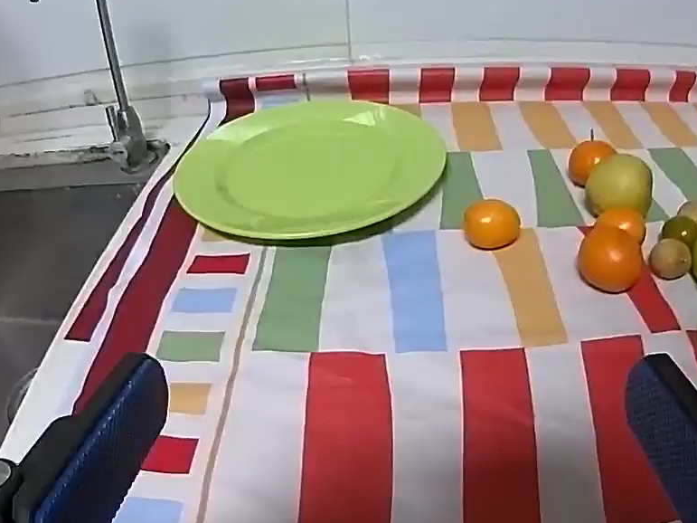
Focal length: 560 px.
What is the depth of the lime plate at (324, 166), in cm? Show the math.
Real size ≈ 21.6 cm
Edge pixels: (175, 194), (444, 145)
Size in pixels = √((444 - 175)² + (194 - 145)²) = 273 px
Depth = focal length · real size / size in pixels = 560 · 21.6 / 273 = 44.3 cm
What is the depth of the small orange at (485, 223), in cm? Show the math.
Real size ≈ 3.7 cm
Edge pixels: (463, 223), (520, 223)
Size in pixels = 520 - 463 = 57 px
Depth = focal length · real size / size in pixels = 560 · 3.7 / 57 = 36.4 cm
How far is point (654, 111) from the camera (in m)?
0.542
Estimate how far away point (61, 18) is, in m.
0.522
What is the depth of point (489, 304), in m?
0.317
